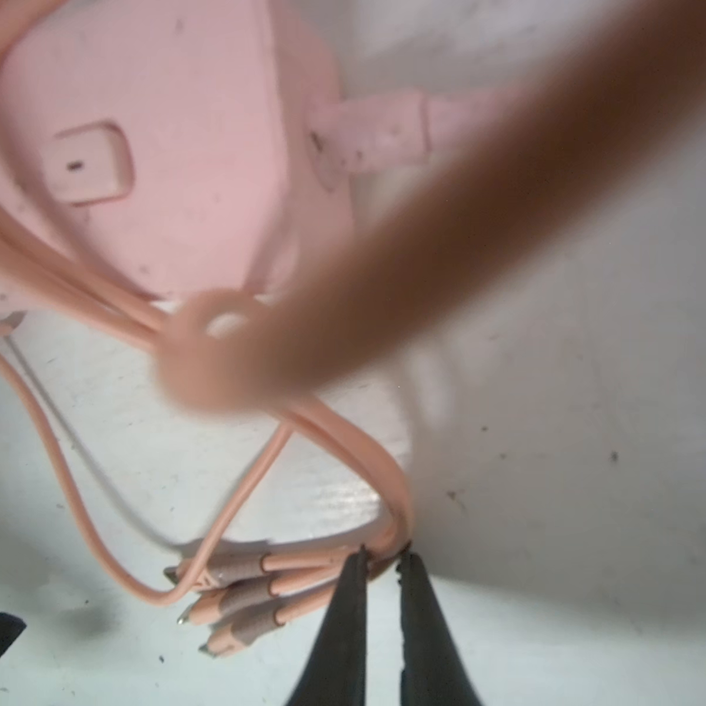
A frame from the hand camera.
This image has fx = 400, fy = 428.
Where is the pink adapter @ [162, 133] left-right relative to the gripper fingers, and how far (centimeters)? left 3.6 cm
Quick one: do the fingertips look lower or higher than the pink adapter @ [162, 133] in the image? lower
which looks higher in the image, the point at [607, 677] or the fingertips the fingertips
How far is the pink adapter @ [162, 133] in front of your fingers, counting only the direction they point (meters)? 0.008 m
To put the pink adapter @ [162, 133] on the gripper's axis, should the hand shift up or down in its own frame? up
